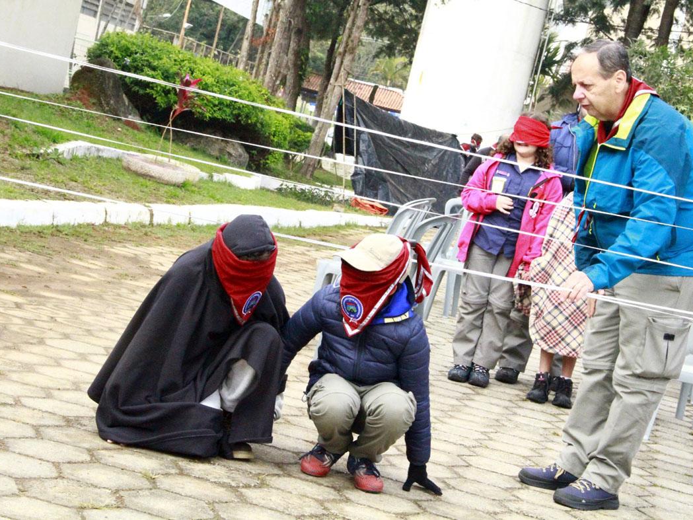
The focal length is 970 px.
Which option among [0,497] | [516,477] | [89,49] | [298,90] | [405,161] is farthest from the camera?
[298,90]

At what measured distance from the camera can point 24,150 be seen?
9459mm

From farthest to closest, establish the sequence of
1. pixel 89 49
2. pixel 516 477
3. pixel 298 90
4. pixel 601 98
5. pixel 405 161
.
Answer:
pixel 298 90 > pixel 405 161 > pixel 89 49 > pixel 516 477 > pixel 601 98

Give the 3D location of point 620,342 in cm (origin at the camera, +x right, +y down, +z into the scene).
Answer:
(110, 33, 388)

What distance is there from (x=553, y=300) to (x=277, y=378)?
2.62m

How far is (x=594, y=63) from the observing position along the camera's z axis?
3.61 metres

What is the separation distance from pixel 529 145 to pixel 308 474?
2967 mm

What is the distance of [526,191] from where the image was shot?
235 inches

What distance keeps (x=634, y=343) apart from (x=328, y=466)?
1293mm

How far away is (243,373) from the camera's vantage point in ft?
12.2

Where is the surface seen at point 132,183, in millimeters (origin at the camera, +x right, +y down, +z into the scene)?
(-2330, -834, 10594)

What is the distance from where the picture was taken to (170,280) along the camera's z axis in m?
3.70

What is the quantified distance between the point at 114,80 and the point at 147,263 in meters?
6.97

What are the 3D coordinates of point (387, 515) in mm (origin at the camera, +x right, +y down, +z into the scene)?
(144, 902, 3425)

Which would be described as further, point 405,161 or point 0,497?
point 405,161

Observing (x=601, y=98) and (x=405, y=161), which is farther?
(x=405, y=161)

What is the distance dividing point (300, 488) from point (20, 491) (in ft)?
3.32

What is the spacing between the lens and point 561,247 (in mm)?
5897

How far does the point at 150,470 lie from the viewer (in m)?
3.39

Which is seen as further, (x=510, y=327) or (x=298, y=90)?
(x=298, y=90)

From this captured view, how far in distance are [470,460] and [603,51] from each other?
1962 mm

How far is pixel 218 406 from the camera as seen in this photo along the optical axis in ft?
12.2

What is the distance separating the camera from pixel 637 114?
3.62 metres
